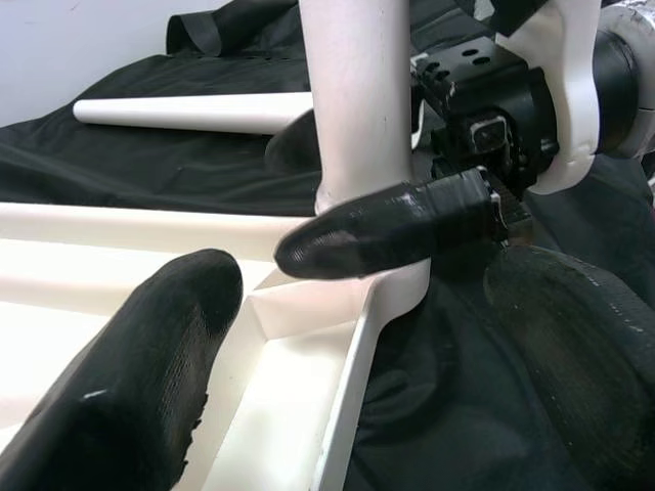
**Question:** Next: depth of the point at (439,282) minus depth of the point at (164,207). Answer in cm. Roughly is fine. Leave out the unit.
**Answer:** -10

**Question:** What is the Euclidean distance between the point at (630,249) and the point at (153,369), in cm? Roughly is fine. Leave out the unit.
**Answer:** 22

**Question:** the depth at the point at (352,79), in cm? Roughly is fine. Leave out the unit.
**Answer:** 14

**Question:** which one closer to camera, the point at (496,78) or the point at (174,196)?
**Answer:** point at (496,78)

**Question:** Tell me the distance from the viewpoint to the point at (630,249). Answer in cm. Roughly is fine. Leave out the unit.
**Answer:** 20

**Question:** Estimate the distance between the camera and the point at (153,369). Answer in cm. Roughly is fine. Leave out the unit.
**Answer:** 6

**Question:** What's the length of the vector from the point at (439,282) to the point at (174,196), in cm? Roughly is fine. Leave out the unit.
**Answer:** 22

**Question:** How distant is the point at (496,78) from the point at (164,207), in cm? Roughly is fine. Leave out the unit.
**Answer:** 25

